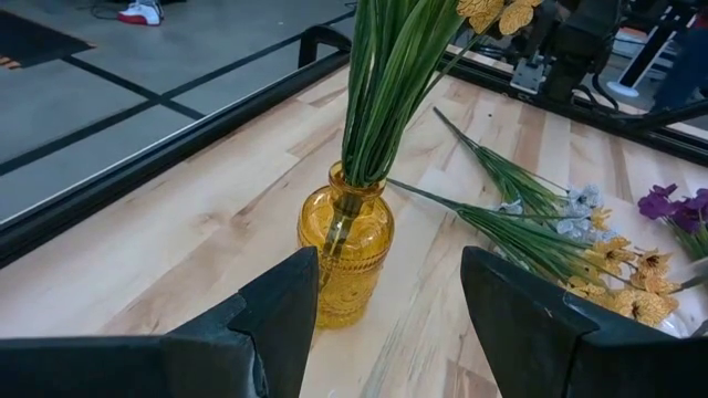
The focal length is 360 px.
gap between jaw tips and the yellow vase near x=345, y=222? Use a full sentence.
The distance from the fingertips to the yellow vase near x=345, y=222 is 110 mm.
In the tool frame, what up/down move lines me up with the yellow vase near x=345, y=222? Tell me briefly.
It's 31 mm down.
